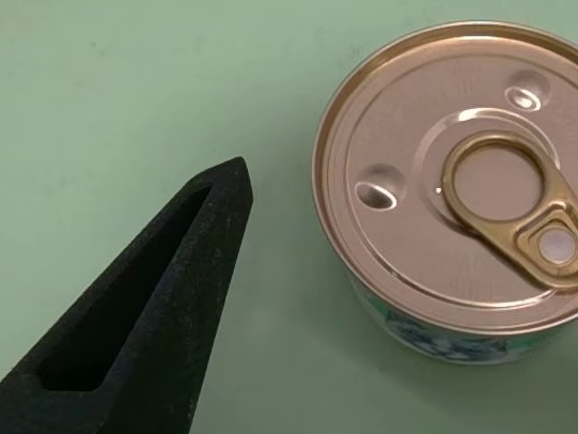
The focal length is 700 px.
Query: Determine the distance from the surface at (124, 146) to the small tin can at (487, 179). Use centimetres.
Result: About 9.6 centimetres.
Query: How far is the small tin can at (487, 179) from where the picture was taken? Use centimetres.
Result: That's 12.8 centimetres.
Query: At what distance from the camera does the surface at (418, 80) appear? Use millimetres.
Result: 138 millimetres or so.
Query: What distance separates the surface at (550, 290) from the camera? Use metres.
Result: Maybe 0.117 metres.
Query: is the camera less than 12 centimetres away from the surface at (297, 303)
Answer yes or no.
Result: No
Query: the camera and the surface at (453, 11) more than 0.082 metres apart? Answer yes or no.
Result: Yes
